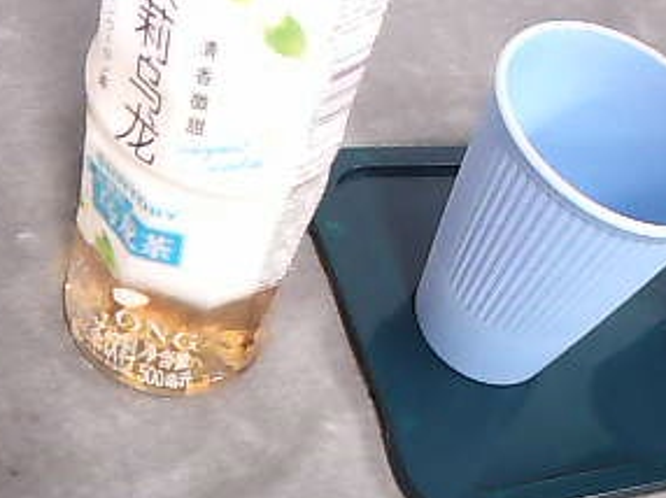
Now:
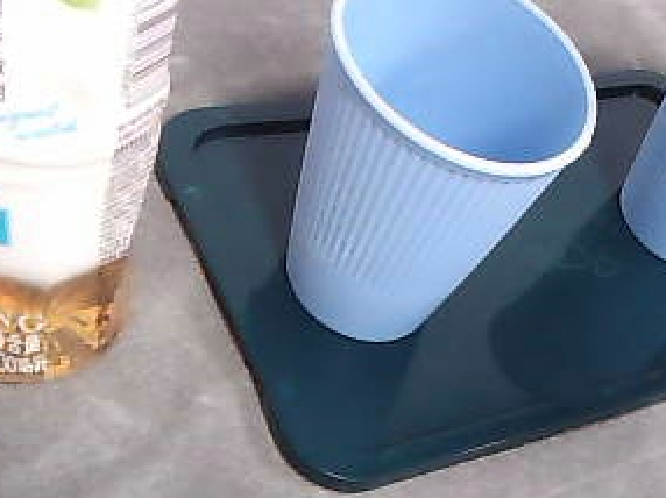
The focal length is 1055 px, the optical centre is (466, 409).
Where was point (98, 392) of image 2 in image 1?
[233, 411]
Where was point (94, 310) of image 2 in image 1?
[239, 333]
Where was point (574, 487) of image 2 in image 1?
out of view
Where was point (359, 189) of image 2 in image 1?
[503, 238]
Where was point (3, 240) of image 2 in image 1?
[175, 263]
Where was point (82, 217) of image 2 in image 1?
[250, 247]
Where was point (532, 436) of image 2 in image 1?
[639, 490]
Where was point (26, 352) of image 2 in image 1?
[175, 368]
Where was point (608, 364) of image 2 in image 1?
out of view
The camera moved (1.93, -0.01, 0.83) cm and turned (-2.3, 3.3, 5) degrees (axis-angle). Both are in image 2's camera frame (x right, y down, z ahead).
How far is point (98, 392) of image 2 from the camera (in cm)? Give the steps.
Match in image 1: (233, 411)
Lens distortion: small
Without the rotation = (233, 411) rotated by (2.3, -3.3, -5) degrees = (168, 392)
Disparity in x = 168 − 98 = 70 px
Pixels from centre = 168 − 466 = -298 px
Depth = (focal length × move right − pixels from centre × move ahead) ÷ disparity = (1055 × 1.93 − (-298) × 0.83) ÷ 70 = (2036.15 − (-247.34)) ÷ 70 = 2283.49 ÷ 70 = 32.6 cm
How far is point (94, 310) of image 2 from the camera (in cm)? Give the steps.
Match in image 1: (239, 333)
Lens distortion: small
Without the rotation = (239, 333) rotated by (2.3, -3.3, -5) degrees = (166, 312)
Disparity in x = 166 − 94 = 72 px
Pixels from centre = 166 − 466 = -300 px
Depth = (focal length × move right − pixels from centre × move ahead) ÷ disparity = (1055 × 1.93 − (-300) × 0.83) ÷ 72 = (2036.15 − (-249)) ÷ 72 = 2285.15 ÷ 72 = 31.7 cm
